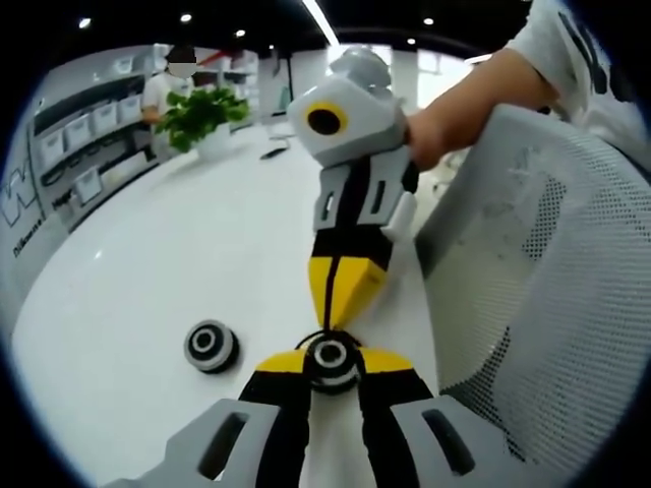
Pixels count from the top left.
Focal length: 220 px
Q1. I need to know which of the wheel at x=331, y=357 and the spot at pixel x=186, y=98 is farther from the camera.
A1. the spot at pixel x=186, y=98

